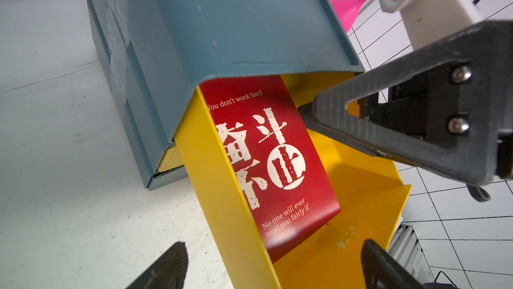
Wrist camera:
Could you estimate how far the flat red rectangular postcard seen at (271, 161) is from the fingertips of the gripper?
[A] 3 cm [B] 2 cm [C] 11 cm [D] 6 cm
D
